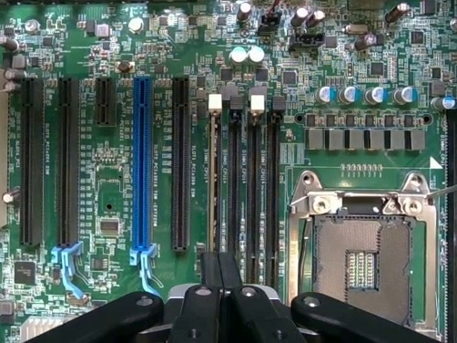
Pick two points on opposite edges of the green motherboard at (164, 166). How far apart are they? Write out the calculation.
Physical span: about 23.6 cm
Opposite edges: (7, 169), (444, 163)
Span in the image = sqrt((444 - 7)^2 + (169 - 163)^2) = 437 px
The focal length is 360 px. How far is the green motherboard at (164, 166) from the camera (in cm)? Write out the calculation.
Depth = focal length * physical span / span in the image = 360 * 23.6 / 437 = 19.4 cm
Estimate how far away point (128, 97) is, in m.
0.197
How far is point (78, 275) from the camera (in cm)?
19.6
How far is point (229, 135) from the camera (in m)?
0.191
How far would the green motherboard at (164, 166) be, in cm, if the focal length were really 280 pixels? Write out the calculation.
Depth = focal length * physical span / span in the image = 280 * 23.6 / 437 = 15.1 cm
